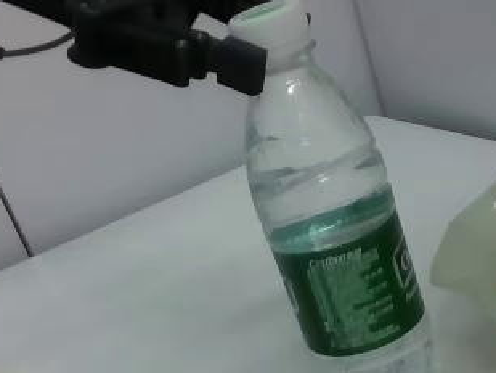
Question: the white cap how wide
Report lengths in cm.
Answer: Approximately 3 cm.

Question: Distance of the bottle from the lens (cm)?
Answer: Approximately 42 cm.

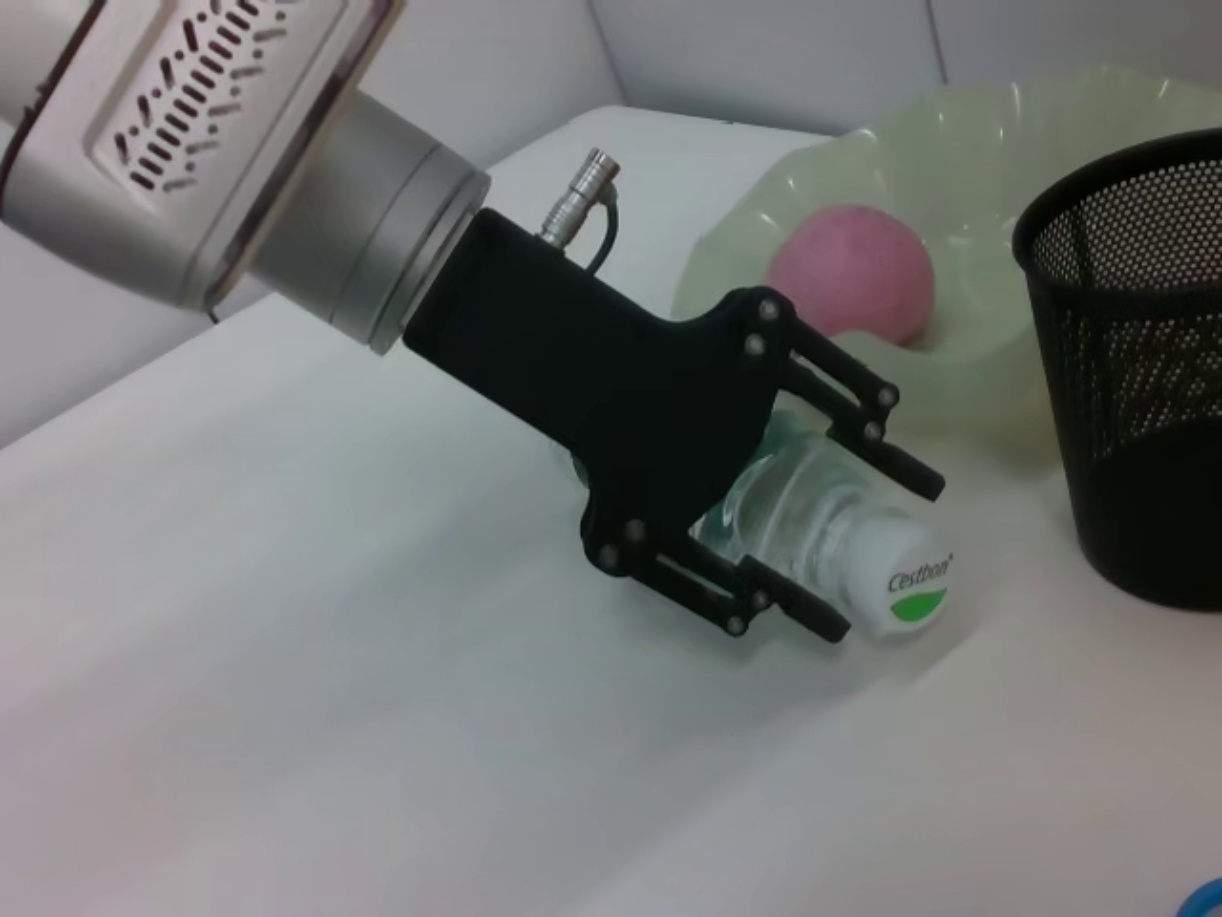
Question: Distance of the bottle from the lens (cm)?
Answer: Approximately 34 cm.

